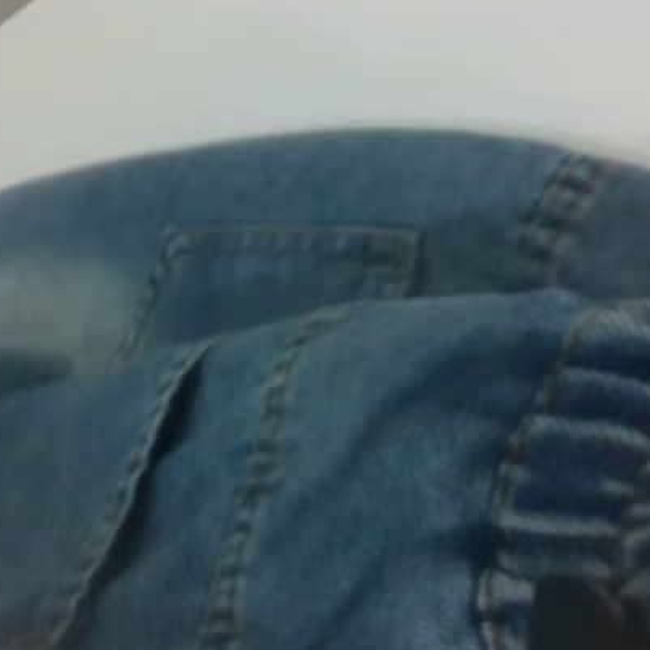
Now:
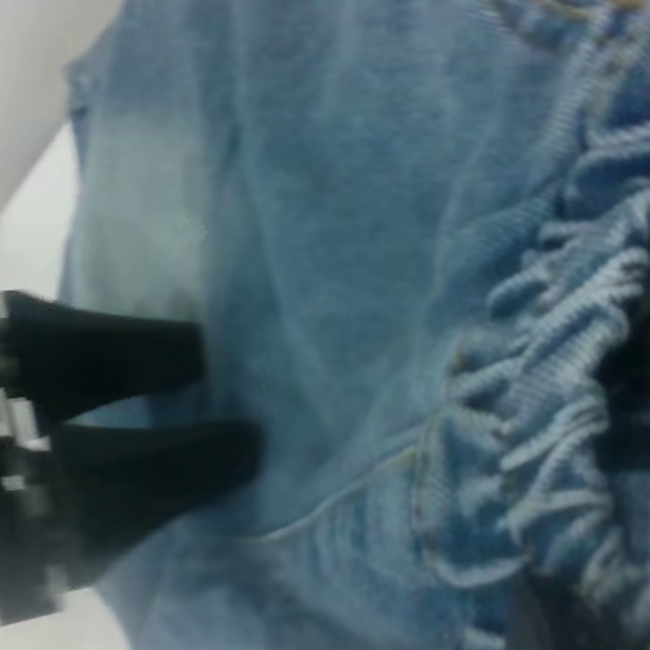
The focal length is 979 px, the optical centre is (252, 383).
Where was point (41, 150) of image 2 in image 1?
out of view
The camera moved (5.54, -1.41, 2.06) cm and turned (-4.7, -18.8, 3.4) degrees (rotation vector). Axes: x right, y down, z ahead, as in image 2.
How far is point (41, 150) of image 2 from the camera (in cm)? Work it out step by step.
Match in image 1: out of view, so can't triangulate
Depth ≈ 78.3 cm
